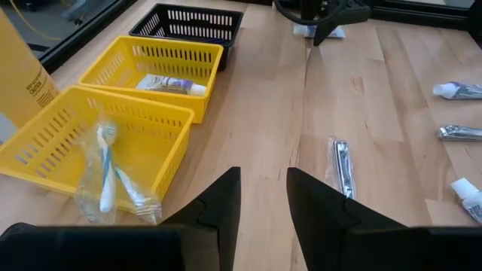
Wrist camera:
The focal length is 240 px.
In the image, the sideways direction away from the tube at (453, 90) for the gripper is left.
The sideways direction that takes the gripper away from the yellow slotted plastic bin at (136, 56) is right.
